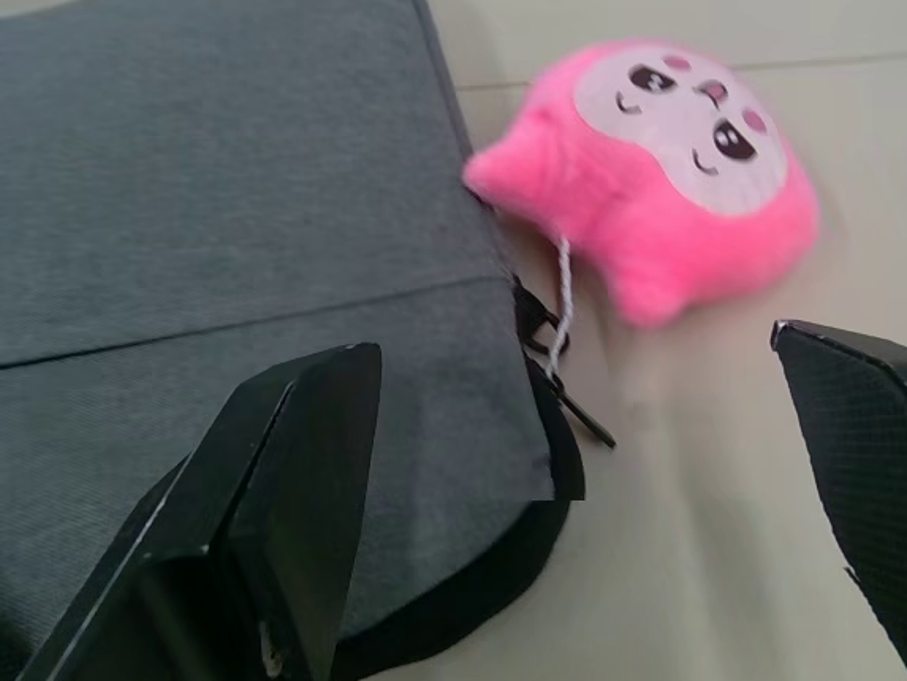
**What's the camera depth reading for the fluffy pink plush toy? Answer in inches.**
6.7

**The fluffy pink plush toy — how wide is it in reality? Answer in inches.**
3.7

